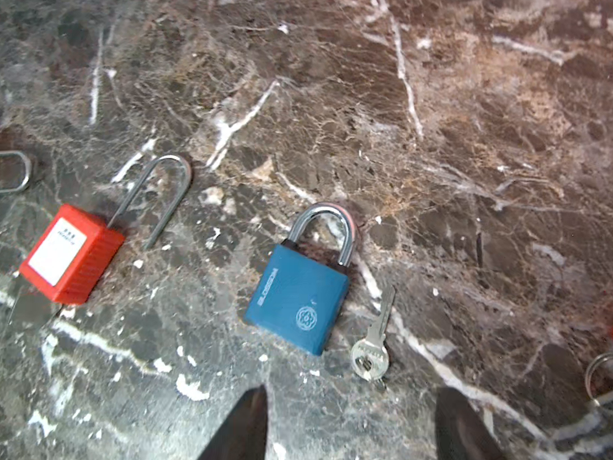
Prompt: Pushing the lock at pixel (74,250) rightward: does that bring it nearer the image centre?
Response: Yes

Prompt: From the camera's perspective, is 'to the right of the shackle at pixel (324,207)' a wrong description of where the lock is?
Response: Yes

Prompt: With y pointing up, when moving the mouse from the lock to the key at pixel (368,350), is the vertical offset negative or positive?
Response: Negative

